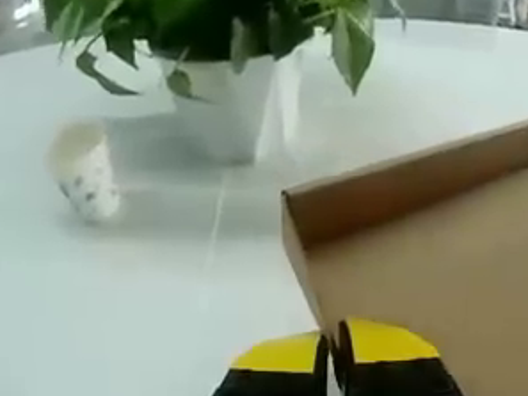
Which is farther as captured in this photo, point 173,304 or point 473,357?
point 173,304

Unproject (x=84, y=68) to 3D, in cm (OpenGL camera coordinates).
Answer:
(-19.7, 13.0, -35.4)

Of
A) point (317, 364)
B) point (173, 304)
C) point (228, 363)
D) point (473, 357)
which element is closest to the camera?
point (317, 364)

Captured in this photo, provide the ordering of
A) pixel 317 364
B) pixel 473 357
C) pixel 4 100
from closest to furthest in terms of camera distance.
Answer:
1. pixel 317 364
2. pixel 473 357
3. pixel 4 100

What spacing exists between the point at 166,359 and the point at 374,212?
0.598 ft

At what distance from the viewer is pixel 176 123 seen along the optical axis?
486 mm

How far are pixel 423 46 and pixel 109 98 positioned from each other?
0.595 metres

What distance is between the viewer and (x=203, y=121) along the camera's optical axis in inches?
14.93

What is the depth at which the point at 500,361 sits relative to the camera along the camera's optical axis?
12.8cm

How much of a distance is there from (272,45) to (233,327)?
230mm

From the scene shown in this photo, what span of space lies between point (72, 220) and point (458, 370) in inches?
14.43

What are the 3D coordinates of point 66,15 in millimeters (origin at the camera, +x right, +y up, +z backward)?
(-142, 119, -213)

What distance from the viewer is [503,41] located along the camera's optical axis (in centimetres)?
69.6

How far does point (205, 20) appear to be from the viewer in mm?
270

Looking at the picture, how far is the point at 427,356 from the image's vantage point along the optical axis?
0.279 ft

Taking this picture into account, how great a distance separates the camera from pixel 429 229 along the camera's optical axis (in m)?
0.174

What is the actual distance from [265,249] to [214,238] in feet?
0.157

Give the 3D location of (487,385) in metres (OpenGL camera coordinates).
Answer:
(0.087, -0.081, -0.121)

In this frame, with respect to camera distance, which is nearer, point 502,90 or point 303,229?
point 303,229

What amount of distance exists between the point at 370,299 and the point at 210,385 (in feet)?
0.461

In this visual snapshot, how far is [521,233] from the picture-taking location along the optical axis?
0.166m

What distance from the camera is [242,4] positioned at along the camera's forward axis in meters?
0.268

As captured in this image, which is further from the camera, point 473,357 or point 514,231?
point 514,231
